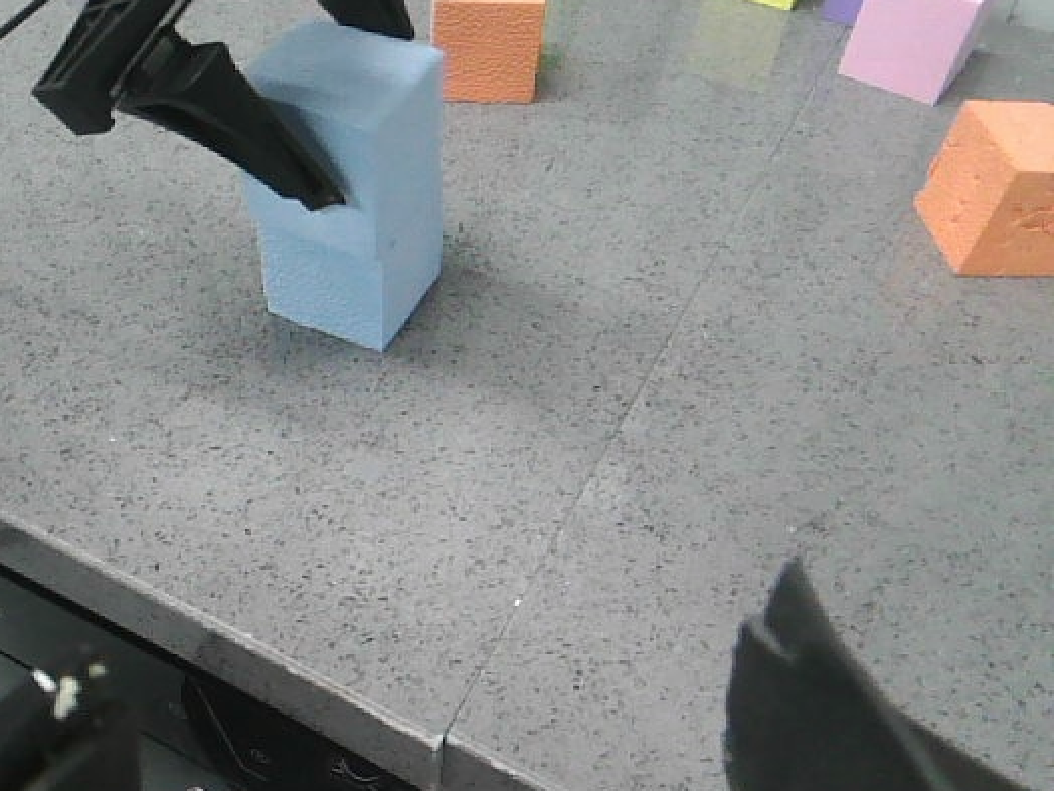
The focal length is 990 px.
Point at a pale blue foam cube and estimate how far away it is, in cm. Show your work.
Location: (350, 268)
Endpoints: (343, 27), (343, 337)
Span in the image = 337 − 27 = 310 px
Real span ≈ 12.6 cm
Depth = focal length × real span / span in the image = 990 × 12.6 / 310 = 40.2 cm
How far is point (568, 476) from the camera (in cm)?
39.4
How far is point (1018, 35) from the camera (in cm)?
64.9
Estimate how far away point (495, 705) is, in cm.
32.8
